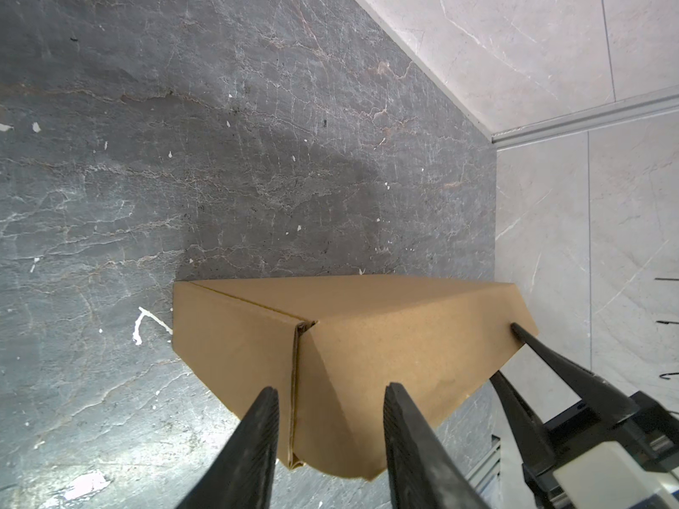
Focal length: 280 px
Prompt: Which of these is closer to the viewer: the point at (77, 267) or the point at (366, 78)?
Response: The point at (77, 267)

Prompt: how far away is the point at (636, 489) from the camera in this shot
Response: 12.6 cm

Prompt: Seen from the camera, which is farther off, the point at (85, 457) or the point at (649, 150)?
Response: The point at (649, 150)

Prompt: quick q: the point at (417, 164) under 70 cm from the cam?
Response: Yes

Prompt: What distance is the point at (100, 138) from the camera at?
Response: 18.3 cm

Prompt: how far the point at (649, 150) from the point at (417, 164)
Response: 51.0 cm

